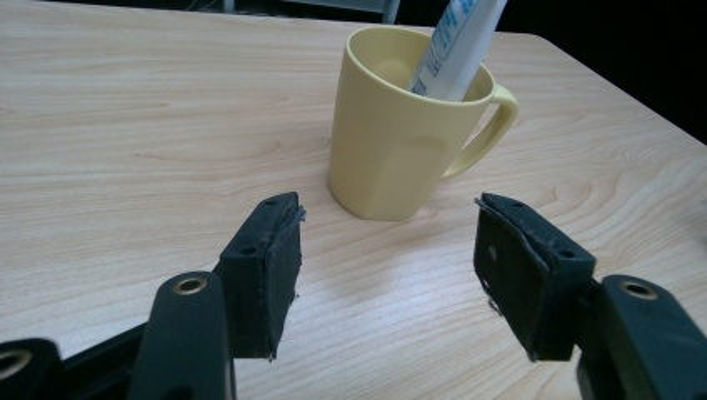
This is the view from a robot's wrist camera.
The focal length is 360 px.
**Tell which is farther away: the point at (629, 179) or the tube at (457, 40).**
I'd go with the point at (629, 179).

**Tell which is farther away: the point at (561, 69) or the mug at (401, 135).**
I'd go with the point at (561, 69).

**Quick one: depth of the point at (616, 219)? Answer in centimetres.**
Close to 31.5 centimetres.

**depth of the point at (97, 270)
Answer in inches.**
Maybe 7.2 inches.

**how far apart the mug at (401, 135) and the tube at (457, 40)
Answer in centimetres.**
approx 5.2 centimetres

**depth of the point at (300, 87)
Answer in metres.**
I'd estimate 0.345 metres.

